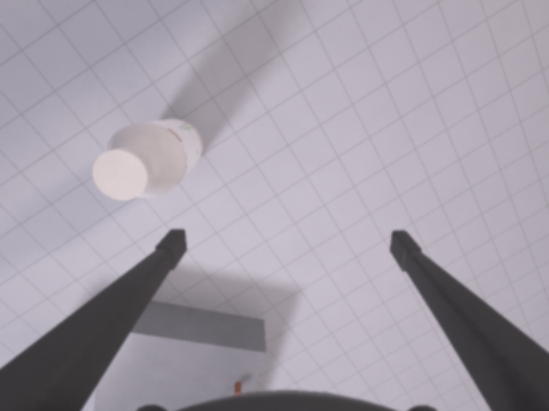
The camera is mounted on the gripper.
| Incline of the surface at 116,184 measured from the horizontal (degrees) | 0 |
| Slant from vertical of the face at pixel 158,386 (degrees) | 90 |
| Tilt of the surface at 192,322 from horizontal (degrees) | 90 |
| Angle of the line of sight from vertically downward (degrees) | 18 |
